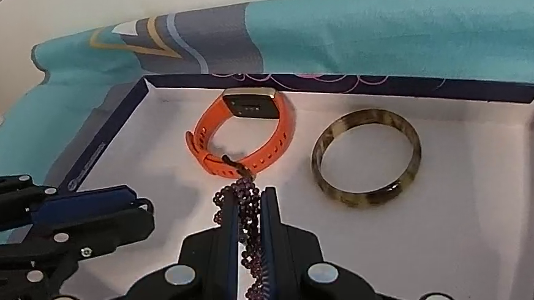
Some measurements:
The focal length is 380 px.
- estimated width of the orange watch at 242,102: 6.7 centimeters
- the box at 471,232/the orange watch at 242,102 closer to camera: the box
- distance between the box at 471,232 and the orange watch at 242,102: 16.4 centimeters
